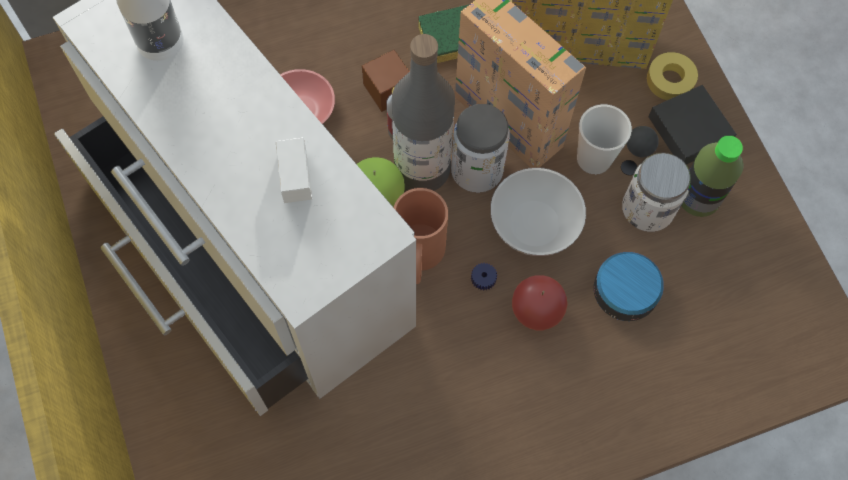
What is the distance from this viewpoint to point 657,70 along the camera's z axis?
144.3 cm

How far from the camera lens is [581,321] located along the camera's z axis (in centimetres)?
132.3

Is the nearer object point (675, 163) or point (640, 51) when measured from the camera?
point (675, 163)

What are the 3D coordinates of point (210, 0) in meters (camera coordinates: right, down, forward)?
(-0.240, -0.269, 1.156)

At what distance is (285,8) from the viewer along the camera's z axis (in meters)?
1.500

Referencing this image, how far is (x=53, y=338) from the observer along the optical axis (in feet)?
3.525

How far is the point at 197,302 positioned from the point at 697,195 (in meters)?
0.645

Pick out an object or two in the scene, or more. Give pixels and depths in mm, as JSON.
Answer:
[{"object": "gear", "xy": [485, 280], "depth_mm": 1327}, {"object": "can", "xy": [628, 286], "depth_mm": 1304}]

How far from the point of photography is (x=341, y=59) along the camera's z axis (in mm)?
1468

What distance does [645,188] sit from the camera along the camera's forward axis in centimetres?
128.2

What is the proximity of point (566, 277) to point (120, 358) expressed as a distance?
1.901ft

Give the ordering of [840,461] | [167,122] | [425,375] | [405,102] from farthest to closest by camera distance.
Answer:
[840,461]
[425,375]
[405,102]
[167,122]

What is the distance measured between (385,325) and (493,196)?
9.40 inches

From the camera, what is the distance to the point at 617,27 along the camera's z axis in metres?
1.380

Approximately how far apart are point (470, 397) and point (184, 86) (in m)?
0.510

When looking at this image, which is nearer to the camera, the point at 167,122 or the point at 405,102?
the point at 167,122

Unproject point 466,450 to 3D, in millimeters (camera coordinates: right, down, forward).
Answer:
(52, 257, 1259)

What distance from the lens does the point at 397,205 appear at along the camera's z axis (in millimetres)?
1266
